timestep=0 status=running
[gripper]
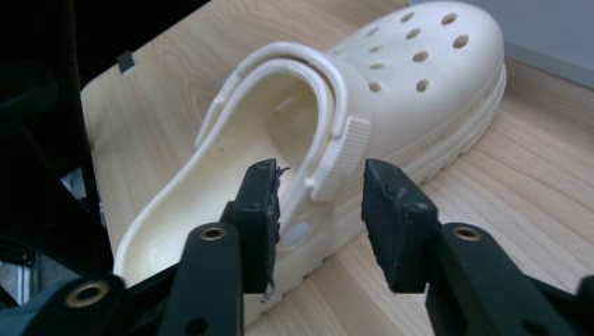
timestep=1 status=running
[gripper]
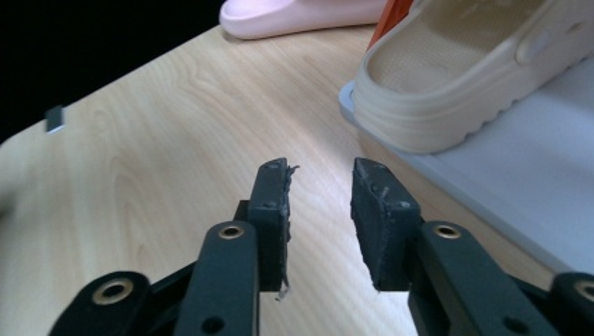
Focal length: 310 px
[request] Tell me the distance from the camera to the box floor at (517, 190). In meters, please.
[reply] 0.186
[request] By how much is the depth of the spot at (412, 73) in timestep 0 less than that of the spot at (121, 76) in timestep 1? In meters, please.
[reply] 0.266
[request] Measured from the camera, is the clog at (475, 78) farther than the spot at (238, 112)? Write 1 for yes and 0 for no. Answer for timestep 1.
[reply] 0
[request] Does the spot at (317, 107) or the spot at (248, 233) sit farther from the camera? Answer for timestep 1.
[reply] spot at (317, 107)
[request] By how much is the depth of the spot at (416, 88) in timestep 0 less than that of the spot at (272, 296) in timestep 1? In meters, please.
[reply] 0.036
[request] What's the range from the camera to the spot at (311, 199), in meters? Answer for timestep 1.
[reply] 0.225
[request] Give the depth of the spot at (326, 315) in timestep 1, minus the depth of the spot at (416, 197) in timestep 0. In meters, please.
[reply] 0.099
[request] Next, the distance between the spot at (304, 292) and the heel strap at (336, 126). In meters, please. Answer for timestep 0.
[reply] 0.105
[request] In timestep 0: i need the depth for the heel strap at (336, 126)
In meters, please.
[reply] 0.124
